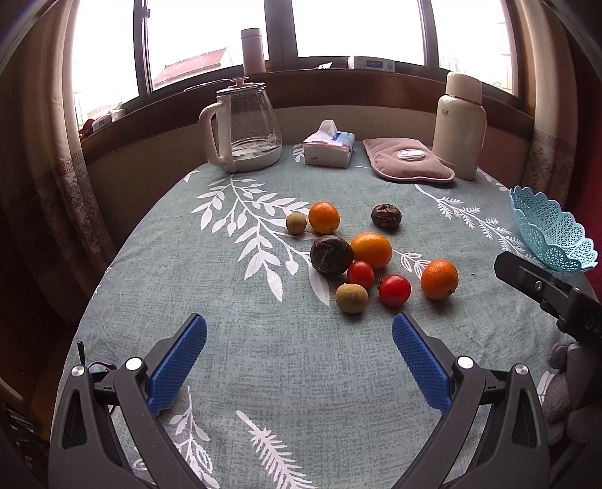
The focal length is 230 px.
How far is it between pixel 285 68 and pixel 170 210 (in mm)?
621

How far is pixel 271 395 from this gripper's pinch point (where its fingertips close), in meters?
0.07

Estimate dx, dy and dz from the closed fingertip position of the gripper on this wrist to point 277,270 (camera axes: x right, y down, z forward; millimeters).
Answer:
(-22, -12, 111)

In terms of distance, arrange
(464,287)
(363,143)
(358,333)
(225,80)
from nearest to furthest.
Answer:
(358,333), (464,287), (363,143), (225,80)

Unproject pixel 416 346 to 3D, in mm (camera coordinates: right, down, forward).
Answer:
(50, 41, 83)

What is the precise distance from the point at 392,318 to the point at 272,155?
41.8cm

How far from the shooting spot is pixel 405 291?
0.18 metres

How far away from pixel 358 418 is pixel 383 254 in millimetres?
151

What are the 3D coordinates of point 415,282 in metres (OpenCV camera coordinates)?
(0.119, 0.035, 0.213)

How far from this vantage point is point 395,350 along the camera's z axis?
158 millimetres

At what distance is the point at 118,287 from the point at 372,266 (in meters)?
0.29

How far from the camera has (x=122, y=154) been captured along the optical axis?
0.60 m

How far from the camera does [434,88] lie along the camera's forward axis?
0.50m

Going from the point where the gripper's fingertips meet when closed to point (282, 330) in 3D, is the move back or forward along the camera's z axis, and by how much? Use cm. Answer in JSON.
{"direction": "forward", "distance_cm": 5.3}

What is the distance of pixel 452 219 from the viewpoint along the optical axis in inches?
11.33

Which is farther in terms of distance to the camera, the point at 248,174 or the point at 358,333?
the point at 248,174

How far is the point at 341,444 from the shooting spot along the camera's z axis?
110mm

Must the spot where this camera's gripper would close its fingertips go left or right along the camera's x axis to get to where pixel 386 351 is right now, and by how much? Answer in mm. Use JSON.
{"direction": "right", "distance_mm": 70}

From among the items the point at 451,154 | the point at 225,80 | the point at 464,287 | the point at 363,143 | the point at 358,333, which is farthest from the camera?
the point at 225,80

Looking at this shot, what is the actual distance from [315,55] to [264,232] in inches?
27.63

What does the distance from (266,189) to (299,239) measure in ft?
0.48

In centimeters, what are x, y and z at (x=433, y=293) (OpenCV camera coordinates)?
(12.3, 4.1, 18.3)

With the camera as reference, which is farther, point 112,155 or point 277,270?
point 112,155

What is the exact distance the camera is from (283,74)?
50.8 cm

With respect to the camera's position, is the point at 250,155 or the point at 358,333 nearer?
the point at 358,333

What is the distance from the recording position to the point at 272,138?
0.46 metres

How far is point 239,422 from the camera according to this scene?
0.12m
